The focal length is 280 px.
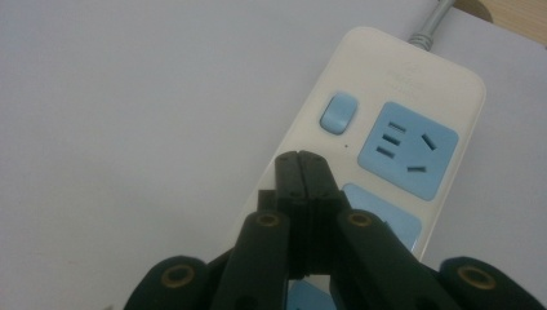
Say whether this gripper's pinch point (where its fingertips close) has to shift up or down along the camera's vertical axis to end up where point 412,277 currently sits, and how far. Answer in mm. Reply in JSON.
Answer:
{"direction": "down", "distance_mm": 16}

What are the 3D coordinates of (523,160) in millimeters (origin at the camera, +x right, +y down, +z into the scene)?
(132, 3, 147)

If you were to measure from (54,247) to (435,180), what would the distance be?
0.182 meters

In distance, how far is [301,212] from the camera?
0.255 ft

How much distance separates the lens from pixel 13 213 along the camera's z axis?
0.476ft

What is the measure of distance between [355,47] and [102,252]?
161 millimetres

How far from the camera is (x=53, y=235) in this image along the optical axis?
0.465 feet

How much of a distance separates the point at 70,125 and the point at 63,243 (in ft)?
0.211

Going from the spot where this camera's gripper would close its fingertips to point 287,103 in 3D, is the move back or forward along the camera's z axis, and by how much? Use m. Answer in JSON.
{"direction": "forward", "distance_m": 0.047}

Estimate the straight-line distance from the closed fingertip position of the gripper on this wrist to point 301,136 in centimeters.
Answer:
1.9

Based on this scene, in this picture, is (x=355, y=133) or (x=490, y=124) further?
(x=490, y=124)

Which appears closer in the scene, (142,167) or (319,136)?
(319,136)

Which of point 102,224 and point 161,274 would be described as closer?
point 161,274

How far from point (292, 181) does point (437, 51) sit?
143 mm

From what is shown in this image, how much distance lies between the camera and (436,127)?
0.400ft

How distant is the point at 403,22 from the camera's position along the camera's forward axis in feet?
0.566

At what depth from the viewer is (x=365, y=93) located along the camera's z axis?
128 mm

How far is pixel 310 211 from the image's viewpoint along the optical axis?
0.255 feet

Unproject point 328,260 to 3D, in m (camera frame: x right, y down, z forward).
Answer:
(0.016, 0.030, 0.079)

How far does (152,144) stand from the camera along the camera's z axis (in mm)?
154

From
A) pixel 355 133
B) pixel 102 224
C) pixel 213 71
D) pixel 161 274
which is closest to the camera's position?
pixel 161 274

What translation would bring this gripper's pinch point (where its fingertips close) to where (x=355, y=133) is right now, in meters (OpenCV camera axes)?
(0.027, -0.016, 0.010)

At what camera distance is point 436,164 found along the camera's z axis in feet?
0.384

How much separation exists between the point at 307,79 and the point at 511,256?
136 mm

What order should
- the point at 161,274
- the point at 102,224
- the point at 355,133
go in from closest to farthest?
the point at 161,274
the point at 355,133
the point at 102,224

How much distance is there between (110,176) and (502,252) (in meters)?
0.202

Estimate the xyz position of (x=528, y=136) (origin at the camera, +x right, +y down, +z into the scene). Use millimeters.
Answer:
(138, -10, 151)
